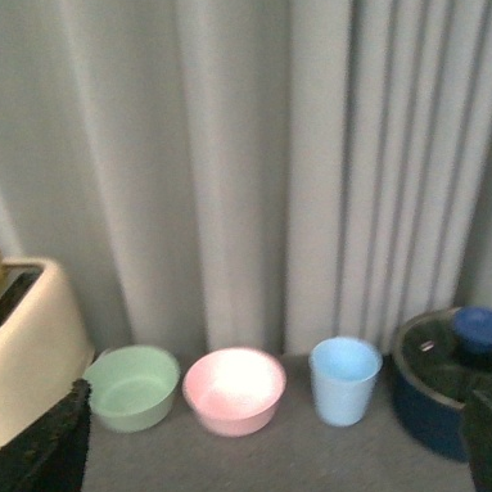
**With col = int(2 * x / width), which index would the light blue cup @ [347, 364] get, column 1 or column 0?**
column 1

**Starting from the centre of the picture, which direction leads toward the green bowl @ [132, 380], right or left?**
left

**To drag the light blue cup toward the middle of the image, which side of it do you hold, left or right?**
left

